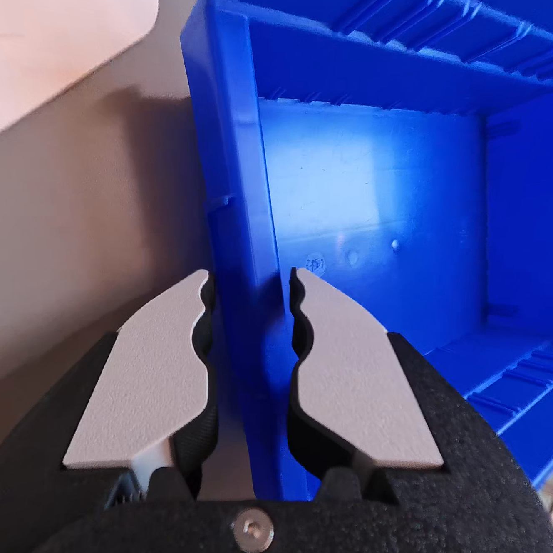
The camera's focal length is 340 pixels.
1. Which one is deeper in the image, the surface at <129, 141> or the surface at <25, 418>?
surface at <129, 141>
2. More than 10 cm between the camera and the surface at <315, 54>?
Yes
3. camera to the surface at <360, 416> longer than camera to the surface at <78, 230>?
No
